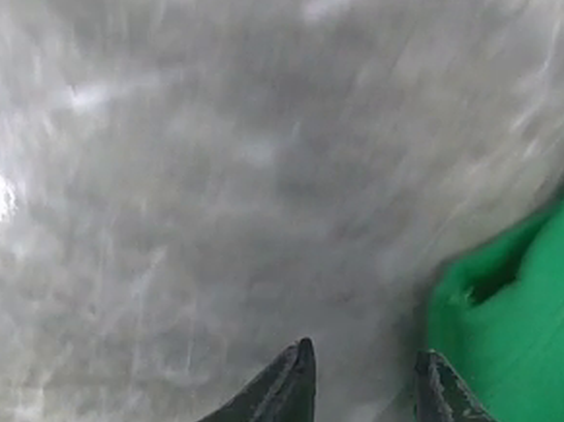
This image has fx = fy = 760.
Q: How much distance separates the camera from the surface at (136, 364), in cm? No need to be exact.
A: 16 centimetres.
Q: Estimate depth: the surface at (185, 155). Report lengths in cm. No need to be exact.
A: 14 centimetres.
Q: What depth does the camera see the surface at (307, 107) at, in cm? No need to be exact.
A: 15 centimetres.
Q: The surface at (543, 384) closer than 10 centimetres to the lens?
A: No.
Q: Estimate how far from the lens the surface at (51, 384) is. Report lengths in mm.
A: 154 millimetres.
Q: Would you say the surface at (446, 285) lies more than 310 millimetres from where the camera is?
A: No.
